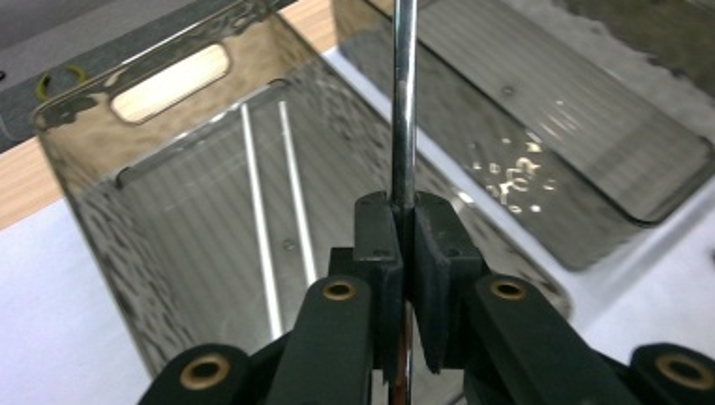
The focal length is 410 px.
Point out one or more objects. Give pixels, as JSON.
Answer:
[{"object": "long metal rod", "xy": [402, 85]}]

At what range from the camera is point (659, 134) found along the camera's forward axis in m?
0.284

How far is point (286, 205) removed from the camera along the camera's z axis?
27.7 centimetres

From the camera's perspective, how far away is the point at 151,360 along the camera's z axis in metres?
0.169

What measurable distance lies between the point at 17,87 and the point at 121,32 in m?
0.355

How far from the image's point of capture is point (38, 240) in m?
0.280

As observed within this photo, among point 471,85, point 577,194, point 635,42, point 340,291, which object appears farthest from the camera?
point 635,42

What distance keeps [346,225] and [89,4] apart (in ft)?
5.401

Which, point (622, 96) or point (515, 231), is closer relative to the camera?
point (515, 231)

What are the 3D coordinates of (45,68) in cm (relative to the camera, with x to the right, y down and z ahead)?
(-101.2, -43.7, 131.8)

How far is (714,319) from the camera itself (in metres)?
0.228

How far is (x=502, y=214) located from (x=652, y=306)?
0.325 ft

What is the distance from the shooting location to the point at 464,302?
0.241ft

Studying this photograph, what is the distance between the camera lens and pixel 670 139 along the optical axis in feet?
0.923

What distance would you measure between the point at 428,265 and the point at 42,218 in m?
0.315

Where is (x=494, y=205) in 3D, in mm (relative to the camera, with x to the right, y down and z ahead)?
(91, 2, 269)

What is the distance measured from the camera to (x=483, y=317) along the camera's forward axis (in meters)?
0.065

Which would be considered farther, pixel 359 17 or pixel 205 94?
pixel 205 94
